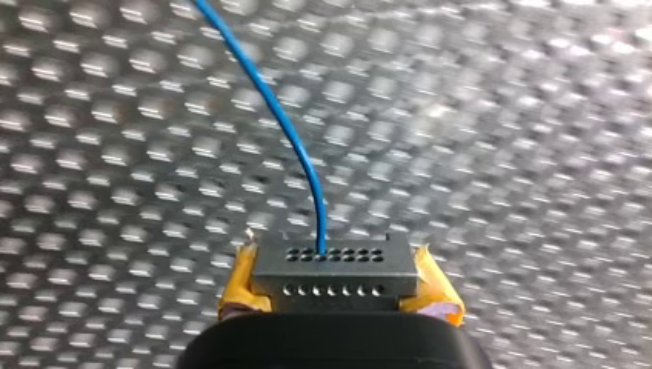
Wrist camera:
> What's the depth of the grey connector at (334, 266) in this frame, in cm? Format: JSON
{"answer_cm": 11.8}
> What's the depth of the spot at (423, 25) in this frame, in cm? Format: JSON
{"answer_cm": 19.8}
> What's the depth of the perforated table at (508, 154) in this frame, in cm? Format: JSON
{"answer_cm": 22.4}
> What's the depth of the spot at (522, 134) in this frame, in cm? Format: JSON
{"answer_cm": 22.0}
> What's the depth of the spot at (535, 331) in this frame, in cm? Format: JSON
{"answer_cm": 26.8}
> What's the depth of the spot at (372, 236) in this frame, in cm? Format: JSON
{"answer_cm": 23.7}
